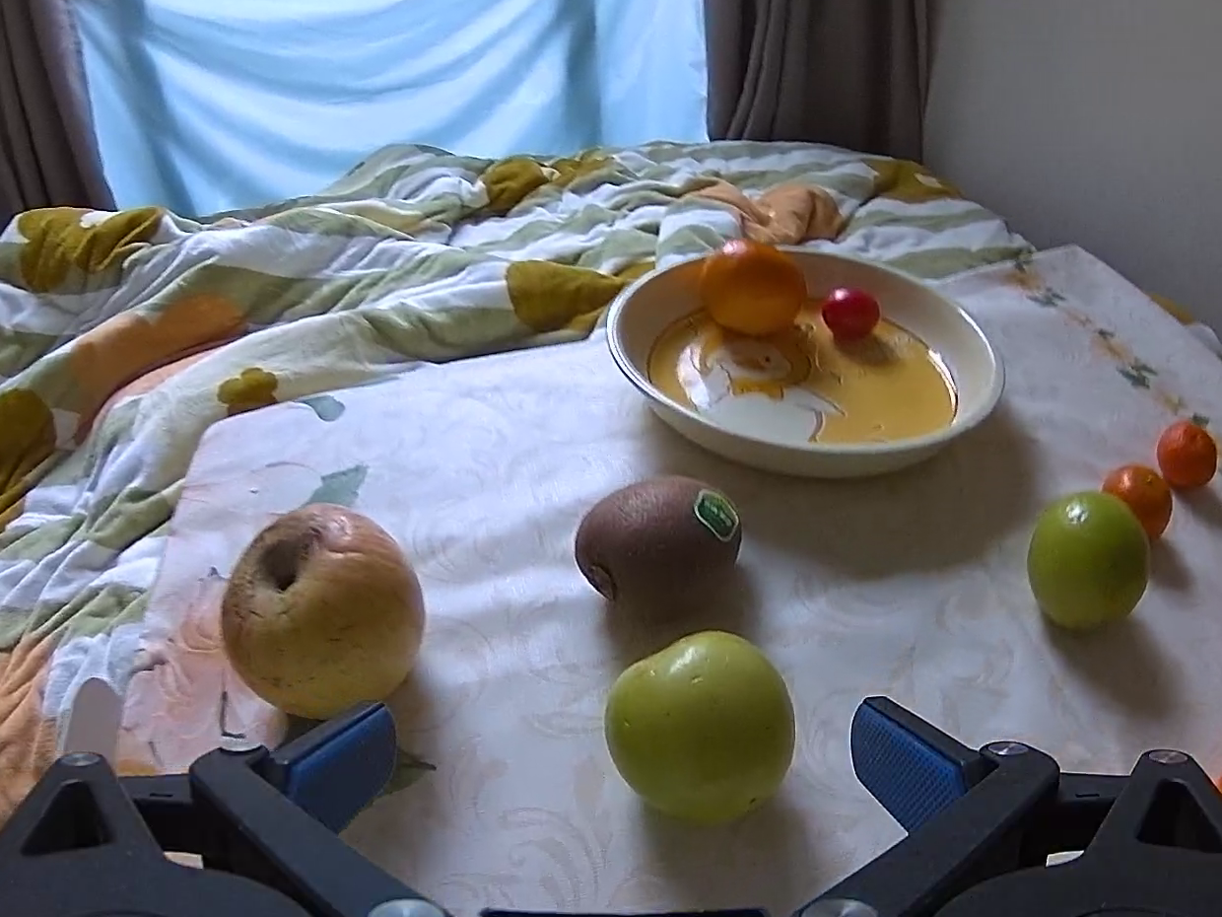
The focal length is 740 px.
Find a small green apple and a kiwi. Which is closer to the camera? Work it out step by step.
Small green apple: at (697, 716), depth ≈ 19.1 cm
Kiwi: at (658, 542), depth ≈ 24.6 cm
Compare the depths: 19.1 < 24.6
Answer: small green apple
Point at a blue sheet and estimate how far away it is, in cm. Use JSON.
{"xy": [510, 18], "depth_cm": 120.2}
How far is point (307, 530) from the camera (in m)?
0.221
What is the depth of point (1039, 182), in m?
1.005
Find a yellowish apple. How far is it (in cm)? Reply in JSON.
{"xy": [324, 609], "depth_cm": 20.7}
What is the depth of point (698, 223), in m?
0.826
